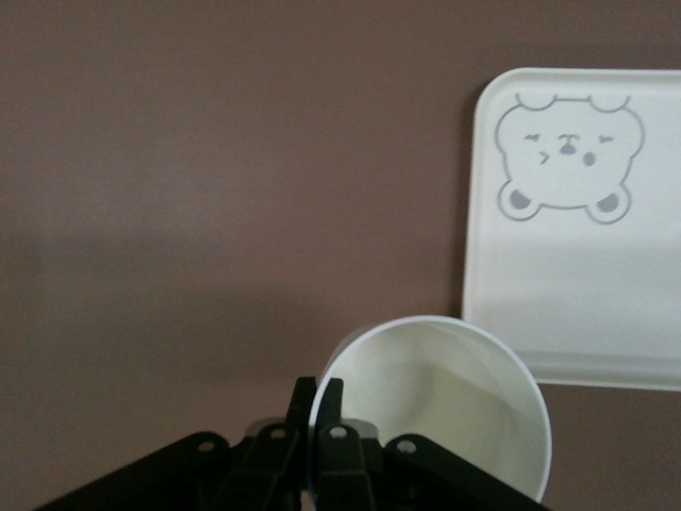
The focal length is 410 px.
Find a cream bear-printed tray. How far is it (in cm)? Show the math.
Pixel: (572, 250)
Opposite edges: (571, 69), (571, 383)
Size in the image = 383 - 69 = 314 px
True size ≈ 22.3 cm
Depth = focal length * true size / size in the image = 410 * 22.3 / 314 = 29.1 cm
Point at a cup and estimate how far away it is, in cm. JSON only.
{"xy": [431, 377], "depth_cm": 19.7}
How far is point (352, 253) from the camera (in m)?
0.312
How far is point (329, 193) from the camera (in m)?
0.309
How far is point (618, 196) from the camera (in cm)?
29.4
